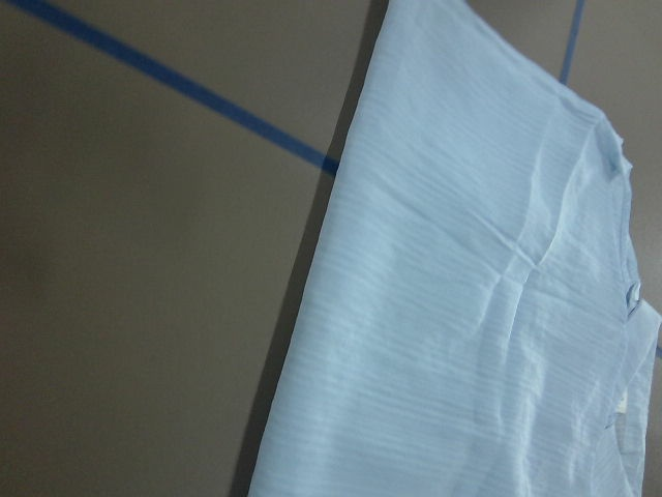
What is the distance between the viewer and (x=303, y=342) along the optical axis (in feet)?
0.951

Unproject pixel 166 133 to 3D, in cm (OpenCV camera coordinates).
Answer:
(-8.8, -6.3, 25.6)

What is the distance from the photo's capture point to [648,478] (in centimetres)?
46.5

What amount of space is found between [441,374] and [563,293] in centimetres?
14.9

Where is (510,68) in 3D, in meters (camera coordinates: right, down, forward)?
(0.146, -0.149, 0.393)

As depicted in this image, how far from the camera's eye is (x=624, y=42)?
0.481 metres

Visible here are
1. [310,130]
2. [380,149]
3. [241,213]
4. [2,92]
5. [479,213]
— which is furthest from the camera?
[479,213]

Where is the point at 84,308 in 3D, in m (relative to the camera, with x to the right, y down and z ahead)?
(-0.120, 0.027, 0.233)

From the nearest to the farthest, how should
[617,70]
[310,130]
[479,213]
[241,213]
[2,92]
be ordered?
[2,92]
[241,213]
[310,130]
[479,213]
[617,70]

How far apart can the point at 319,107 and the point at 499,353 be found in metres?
0.226

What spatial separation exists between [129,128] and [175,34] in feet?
0.195

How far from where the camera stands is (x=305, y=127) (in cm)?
29.8

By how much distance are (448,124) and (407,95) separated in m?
0.042

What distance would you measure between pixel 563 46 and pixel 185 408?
0.428m

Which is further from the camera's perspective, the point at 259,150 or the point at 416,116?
the point at 416,116

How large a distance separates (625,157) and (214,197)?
1.349 ft

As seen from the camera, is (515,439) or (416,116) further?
(515,439)

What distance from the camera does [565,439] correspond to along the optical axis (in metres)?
0.403

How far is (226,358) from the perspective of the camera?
0.267 m

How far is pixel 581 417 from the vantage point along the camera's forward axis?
0.415m

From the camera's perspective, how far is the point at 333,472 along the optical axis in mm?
292

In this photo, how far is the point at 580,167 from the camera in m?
0.434

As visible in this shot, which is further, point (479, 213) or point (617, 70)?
point (617, 70)
